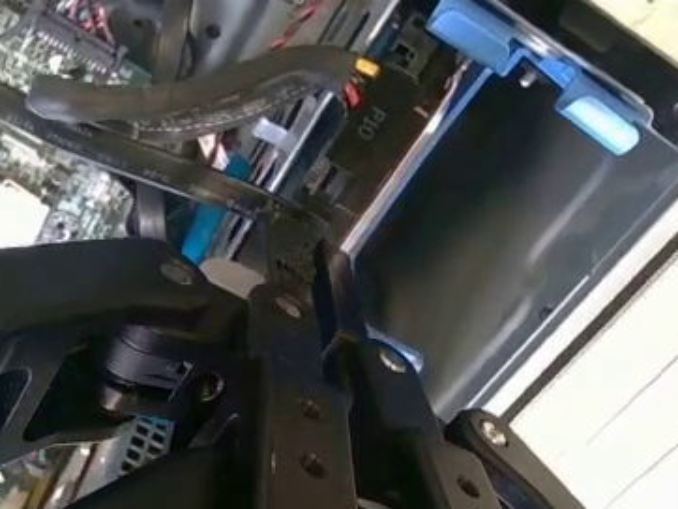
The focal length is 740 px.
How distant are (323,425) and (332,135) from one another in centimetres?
8.4

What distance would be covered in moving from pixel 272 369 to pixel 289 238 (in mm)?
49

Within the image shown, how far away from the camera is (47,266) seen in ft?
0.307

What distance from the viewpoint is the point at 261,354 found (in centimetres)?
10.0

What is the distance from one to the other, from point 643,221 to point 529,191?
0.061 m

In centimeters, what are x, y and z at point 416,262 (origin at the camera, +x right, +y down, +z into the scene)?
(2.5, 0.3, 25.1)

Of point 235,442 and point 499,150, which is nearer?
point 235,442

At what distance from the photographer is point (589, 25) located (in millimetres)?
143

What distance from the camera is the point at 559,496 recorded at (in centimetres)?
10.8

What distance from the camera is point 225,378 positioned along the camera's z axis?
104mm

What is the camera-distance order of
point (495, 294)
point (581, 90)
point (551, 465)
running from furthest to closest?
1. point (551, 465)
2. point (495, 294)
3. point (581, 90)

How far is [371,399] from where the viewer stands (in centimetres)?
11.0

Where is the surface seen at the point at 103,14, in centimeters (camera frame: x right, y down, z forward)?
(-8.6, -8.8, 26.9)

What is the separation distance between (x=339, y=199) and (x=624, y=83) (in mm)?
62

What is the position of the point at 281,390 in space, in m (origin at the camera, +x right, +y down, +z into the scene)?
(-0.007, 0.017, 0.091)

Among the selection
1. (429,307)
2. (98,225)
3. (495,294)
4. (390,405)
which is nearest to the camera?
(390,405)

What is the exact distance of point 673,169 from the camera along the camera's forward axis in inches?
6.30

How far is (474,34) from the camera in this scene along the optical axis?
0.473ft

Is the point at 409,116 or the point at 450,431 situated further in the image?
the point at 409,116

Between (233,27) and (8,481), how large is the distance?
26.0cm

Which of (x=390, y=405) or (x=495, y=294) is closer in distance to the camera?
(x=390, y=405)

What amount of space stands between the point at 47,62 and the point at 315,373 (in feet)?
0.758

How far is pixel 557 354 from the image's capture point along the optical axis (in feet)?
0.560
